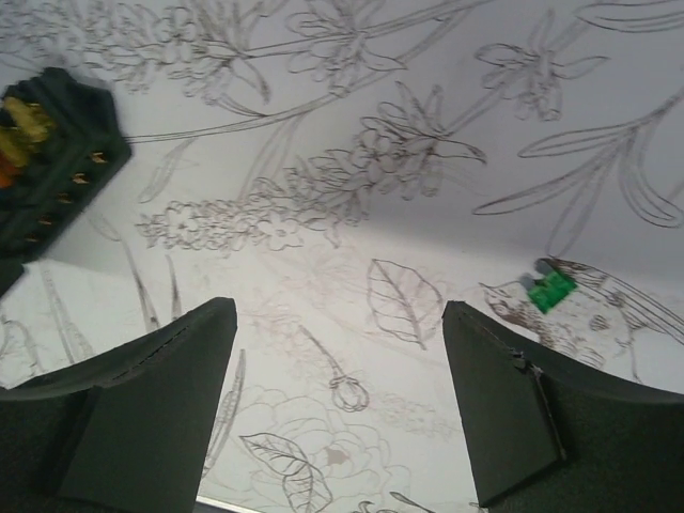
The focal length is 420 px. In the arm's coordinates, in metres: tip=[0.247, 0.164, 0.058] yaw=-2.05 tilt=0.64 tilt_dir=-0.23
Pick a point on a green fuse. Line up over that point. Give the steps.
Green fuse: at (547, 291)
Where the gripper would land: (353, 268)
Offset right in the picture: about 0.086 m
Offset up in the picture: about -0.005 m
Picture right, in the arm's axes = (cos(yaw), sin(yaw)) = (cos(-2.05), sin(-2.05)) = (-0.461, -0.887)
Picture up, in the arm's axes = (-sin(yaw), cos(yaw)) = (0.887, -0.461)
Move = offset right * picture right + offset up * picture up = 0.086 * (-0.461, -0.887) + (-0.005) * (0.887, -0.461) = (-0.044, -0.074) m
New position = tip + move = (0.247, 0.164) + (-0.044, -0.074) = (0.203, 0.090) m
Length of the move = sqrt((-0.044)^2 + (-0.074)^2) = 0.086 m
Lined up before moving (within 0.02 m)? 0.086 >= 0.02, so no
